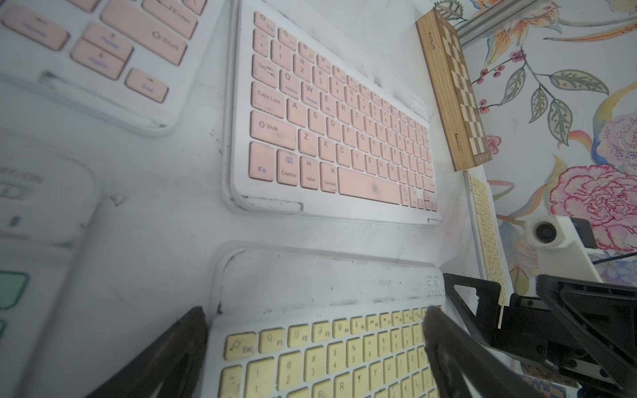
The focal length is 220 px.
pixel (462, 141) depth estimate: 344 millimetres
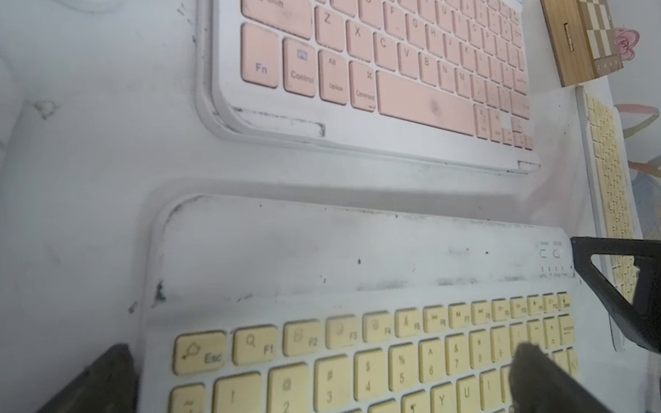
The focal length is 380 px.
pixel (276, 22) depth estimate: 125 millimetres
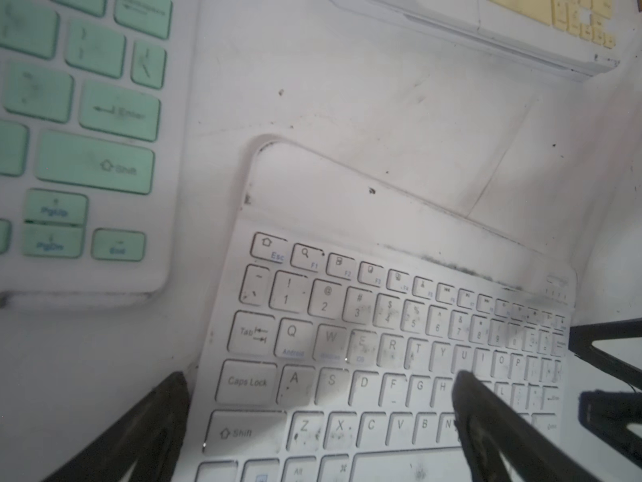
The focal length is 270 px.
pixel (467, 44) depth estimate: 155 millimetres
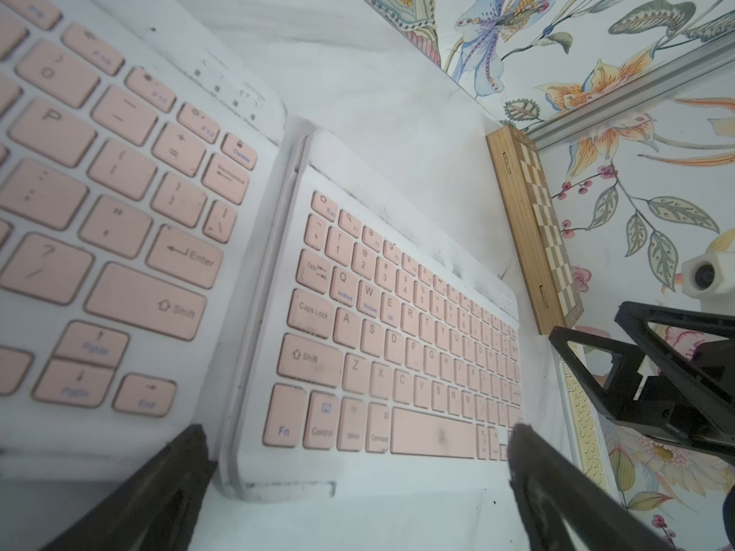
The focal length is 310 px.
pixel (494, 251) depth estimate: 324 millimetres
